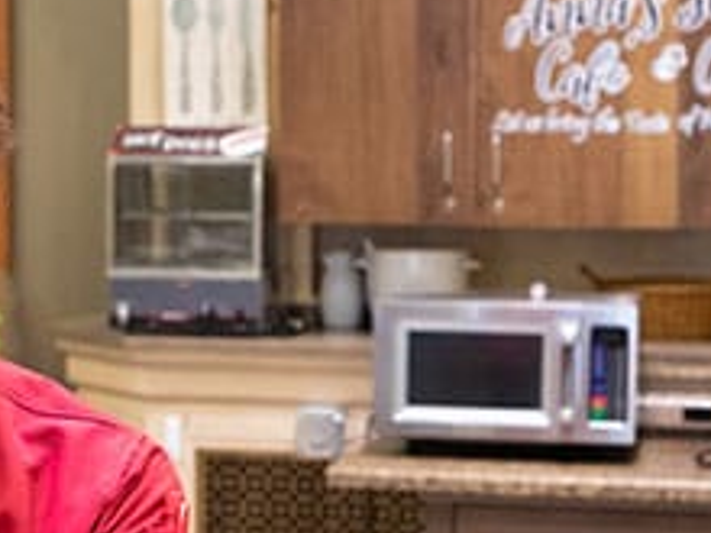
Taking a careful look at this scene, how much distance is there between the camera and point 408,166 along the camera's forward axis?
215 inches

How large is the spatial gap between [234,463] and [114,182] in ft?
2.27

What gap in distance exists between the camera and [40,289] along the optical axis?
250 inches

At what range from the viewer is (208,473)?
18.1ft

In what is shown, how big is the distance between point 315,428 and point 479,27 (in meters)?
0.95

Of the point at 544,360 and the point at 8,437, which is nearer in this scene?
the point at 8,437

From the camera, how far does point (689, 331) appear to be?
5.51 metres

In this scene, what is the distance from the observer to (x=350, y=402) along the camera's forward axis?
17.6ft

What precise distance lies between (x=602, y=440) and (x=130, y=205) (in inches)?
51.8

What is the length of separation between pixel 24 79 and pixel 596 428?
2103 mm

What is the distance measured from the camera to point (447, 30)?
213 inches

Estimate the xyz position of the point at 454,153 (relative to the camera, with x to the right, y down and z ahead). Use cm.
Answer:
(22, -25, 545)

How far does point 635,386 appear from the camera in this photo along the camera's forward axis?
16.1 ft

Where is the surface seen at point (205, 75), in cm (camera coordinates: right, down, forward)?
(-36, -45, 586)

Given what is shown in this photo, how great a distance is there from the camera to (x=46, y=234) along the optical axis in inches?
250

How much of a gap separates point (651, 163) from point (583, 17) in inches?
13.8

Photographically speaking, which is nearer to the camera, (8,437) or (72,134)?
(8,437)

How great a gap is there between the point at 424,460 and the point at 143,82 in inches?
59.1

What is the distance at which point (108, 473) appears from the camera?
1606 mm

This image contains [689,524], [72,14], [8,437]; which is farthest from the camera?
[72,14]

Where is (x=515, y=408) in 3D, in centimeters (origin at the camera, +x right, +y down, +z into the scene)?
(32, 29, 494)

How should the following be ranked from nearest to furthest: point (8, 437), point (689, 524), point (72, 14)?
point (8, 437), point (689, 524), point (72, 14)
